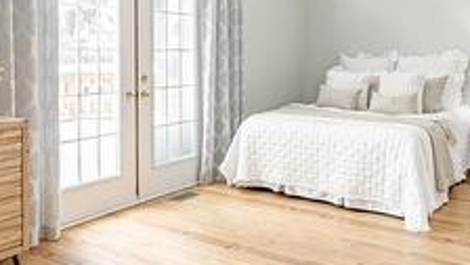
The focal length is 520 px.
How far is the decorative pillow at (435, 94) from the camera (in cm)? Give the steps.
Edge pixels: (437, 76), (432, 113)
Actual size ≈ 37.1 cm
Size in the image = √((437 - 432)² + (113 - 76)²) = 37 px
Depth = focal length · actual size / size in the image = 520 · 37.1 / 37 = 521.4 cm
